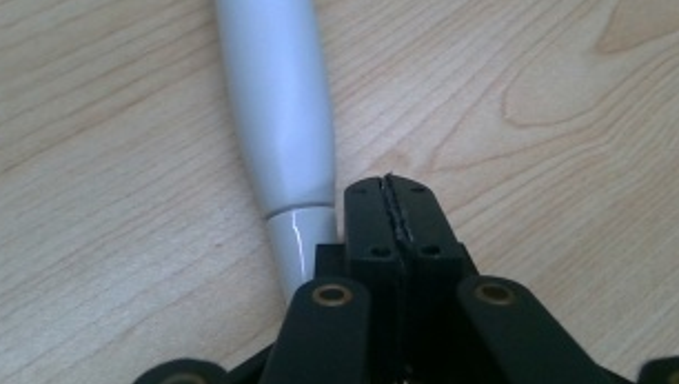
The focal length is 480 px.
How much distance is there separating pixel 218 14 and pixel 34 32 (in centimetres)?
5.0

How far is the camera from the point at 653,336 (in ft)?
0.417

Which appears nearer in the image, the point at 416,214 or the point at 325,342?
the point at 325,342

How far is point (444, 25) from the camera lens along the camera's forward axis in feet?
0.475

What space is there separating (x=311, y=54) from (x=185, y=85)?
0.038m

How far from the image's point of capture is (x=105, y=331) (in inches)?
4.23

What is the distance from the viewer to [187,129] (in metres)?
0.124

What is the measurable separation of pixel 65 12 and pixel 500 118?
124mm

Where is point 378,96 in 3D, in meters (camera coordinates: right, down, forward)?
(0.011, -0.027, 0.135)

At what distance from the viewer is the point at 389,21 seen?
0.142 metres

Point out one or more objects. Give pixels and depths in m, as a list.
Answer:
- long white rod (271, 81): 0.111 m

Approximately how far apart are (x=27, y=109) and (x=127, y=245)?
4.4 centimetres

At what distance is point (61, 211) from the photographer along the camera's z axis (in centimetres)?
11.3

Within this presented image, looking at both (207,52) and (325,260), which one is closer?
(325,260)

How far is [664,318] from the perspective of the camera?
0.129m

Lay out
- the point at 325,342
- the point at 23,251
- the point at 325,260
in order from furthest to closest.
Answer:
the point at 23,251
the point at 325,260
the point at 325,342

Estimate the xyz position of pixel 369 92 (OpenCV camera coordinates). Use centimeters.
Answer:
(0.8, -2.8, 13.5)

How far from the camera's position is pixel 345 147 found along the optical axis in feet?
0.422
